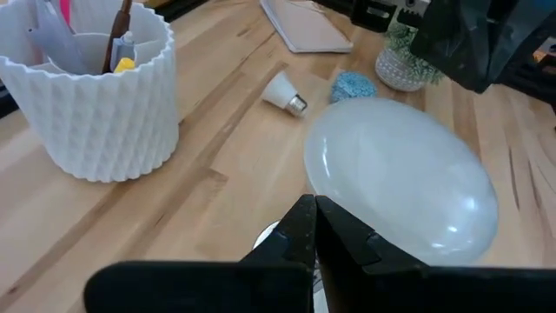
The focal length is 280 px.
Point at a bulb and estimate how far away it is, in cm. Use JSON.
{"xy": [281, 95], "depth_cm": 35.9}
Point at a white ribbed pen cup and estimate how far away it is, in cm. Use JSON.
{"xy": [101, 116], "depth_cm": 19.7}
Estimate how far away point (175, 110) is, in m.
0.261
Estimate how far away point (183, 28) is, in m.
0.449
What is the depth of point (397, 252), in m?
0.062
